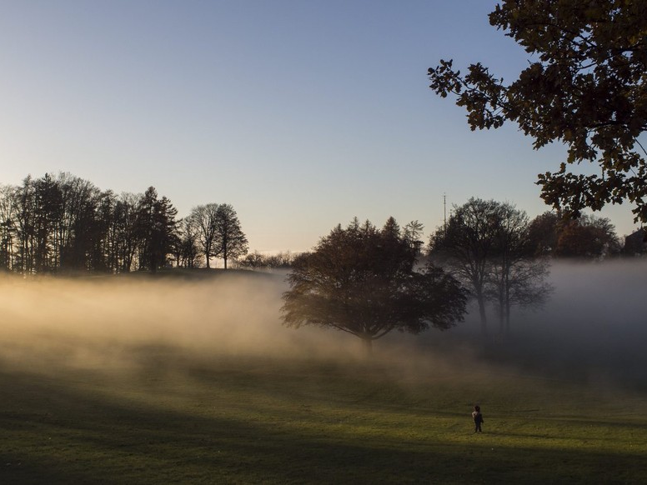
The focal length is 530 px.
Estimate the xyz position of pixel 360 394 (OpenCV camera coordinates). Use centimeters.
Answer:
(259, 1062, 3704)

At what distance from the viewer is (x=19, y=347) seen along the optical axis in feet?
159

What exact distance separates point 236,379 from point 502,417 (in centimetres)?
1957

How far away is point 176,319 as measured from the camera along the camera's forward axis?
71.4 meters

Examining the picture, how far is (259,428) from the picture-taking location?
2490cm

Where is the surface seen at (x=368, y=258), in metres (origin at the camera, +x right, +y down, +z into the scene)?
(4.29, 1.57, 51.07)

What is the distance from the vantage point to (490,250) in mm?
68863

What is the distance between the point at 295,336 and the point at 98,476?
47.9 metres

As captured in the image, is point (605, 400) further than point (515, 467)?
Yes

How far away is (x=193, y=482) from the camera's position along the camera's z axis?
17.2 m

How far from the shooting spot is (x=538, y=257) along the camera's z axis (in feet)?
239

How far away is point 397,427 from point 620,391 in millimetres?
23300

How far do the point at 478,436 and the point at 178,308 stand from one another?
199 ft

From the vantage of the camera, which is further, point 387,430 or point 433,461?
point 387,430

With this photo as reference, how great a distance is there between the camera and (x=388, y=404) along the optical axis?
113 ft

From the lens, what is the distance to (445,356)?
5565 cm

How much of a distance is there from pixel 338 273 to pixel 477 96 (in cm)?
4188

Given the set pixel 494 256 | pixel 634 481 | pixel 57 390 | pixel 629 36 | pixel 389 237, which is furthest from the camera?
pixel 494 256

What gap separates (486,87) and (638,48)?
2.57 meters

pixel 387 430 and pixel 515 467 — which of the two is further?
pixel 387 430

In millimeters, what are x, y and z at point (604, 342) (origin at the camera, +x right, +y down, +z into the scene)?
(34754, 12348, 65830)

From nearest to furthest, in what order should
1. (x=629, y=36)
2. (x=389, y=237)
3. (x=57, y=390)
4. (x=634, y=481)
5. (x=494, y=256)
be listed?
(x=629, y=36) < (x=634, y=481) < (x=57, y=390) < (x=389, y=237) < (x=494, y=256)

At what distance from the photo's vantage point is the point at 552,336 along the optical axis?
226ft
